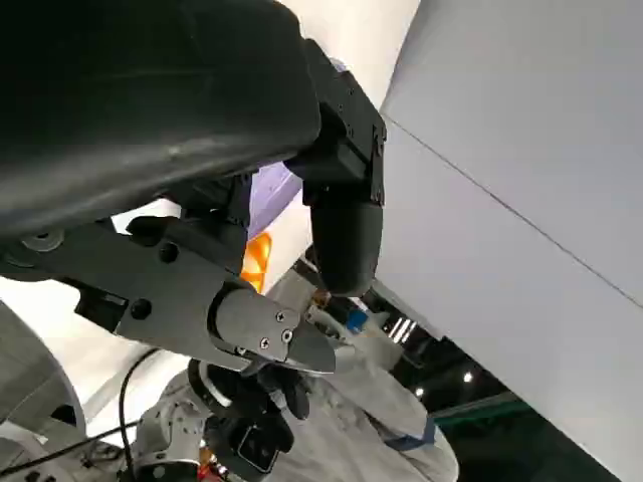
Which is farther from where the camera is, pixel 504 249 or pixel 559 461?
pixel 559 461

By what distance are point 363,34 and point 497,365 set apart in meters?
0.737

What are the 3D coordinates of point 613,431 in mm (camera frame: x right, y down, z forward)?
(559, 371, 764)

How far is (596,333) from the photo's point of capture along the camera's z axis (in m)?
0.650

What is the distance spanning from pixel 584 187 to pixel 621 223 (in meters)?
0.069

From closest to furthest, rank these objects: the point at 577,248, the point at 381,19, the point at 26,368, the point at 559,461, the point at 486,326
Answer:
the point at 381,19
the point at 577,248
the point at 486,326
the point at 26,368
the point at 559,461

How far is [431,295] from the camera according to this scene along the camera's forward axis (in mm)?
845

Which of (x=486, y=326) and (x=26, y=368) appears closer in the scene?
(x=486, y=326)

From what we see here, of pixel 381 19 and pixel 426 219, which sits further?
pixel 426 219

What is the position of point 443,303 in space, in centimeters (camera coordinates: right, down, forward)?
(24.7, 13.0, 83.9)

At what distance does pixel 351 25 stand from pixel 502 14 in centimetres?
21.3

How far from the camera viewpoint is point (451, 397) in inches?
133.63

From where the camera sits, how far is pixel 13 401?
46.68 inches

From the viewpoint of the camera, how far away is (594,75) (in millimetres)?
440

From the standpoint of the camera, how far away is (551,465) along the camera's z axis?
2427 mm

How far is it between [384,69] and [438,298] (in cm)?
48.9

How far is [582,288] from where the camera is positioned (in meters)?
0.615

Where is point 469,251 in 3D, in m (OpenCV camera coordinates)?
(0.255, 0.016, 0.708)

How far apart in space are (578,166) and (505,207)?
0.120 meters

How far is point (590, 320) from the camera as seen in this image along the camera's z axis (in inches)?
25.28

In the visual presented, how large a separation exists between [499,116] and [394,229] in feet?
1.027

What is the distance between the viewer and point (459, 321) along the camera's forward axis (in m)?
0.841

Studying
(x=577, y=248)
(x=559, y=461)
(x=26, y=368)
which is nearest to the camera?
(x=577, y=248)
